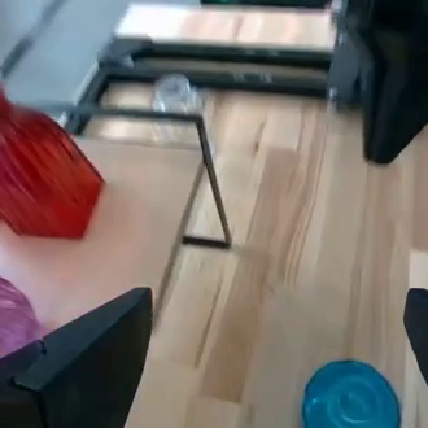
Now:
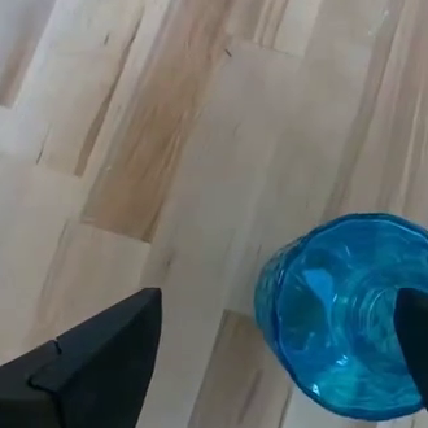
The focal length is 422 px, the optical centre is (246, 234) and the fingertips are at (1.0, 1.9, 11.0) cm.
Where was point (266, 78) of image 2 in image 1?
[295, 300]
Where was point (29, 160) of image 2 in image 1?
[167, 360]
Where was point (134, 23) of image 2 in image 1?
[218, 284]
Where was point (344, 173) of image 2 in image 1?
[347, 348]
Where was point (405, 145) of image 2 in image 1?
[380, 328]
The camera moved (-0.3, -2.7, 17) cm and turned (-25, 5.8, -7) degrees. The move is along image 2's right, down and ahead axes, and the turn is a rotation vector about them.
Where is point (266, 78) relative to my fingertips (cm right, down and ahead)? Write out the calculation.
In image 1: (295, 300)
Lens distortion: small
Corrected for the turn = (295, 300) rotated by (25, -5.8, 7) degrees = (255, 116)
Disparity in y = 116 - 78 = 38 px
Pixels from centre = 116 - 234 = -118 px
Depth = (focal length · move down - pixels from centre · move ahead) / disparity = (422 · (-2.7) - (-118) · 17) / 38 = (-1139.4 - (-2006)) / 38 = 866.6 / 38 = 22.8 cm
Right of the camera = (x - centre x) · depth / focal length = (266 - 246) · 22.8 / 422 = 1.1 cm
Down from the camera = (y - centre y) · depth / focal length = (78 - 234) · 22.8 / 422 = -8.4 cm
From the fingertips = (right, down, depth) - fingertips = (1.1, -8.4, 22.8) - (1.0, 1.9, 11.0) = (0.1, -10.3, 11.8) cm
Between the fingers? no
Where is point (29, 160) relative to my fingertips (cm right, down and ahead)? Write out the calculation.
In image 1: (167, 360)
Lens distortion: small
Corrected for the turn = (167, 360) rotated by (25, -5.8, 7) degrees = (121, 160)
Disparity in x = 121 - 29 = 92 px
Pixels from centre = 121 - 246 = -125 px
Depth = (focal length · move right - pixels from centre · move ahead) / disparity = (422 · (-0.3) - (-125) · 17) / 92 = (-126.6 - (-2125)) / 92 = 1998.4 / 92 = 21.7 cm
Right of the camera = (x - centre x) · depth / focal length = (29 - 246) · 21.7 / 422 = -11.2 cm
Down from the camera = (y - centre y) · depth / focal length = (160 - 234) · 21.7 / 422 = -3.8 cm
From the fingertips = (right, down, depth) - fingertips = (-11.2, -3.8, 21.7) - (1.0, 1.9, 11.0) = (-12.2, -5.7, 10.7) cm
Between the fingers? no
